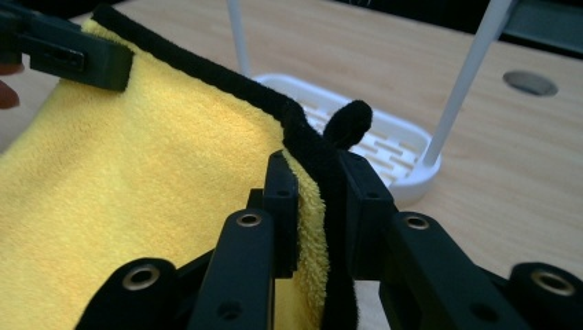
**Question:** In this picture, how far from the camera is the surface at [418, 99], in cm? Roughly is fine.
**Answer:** About 29cm.

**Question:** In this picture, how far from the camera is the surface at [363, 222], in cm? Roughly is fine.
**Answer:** About 7cm.

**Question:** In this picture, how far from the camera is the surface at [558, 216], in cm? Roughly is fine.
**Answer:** About 19cm.

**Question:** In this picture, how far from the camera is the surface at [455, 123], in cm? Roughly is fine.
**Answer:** About 26cm.

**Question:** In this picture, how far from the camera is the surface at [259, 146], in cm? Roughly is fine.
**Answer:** About 11cm.

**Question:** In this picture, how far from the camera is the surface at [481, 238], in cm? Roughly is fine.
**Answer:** About 18cm.

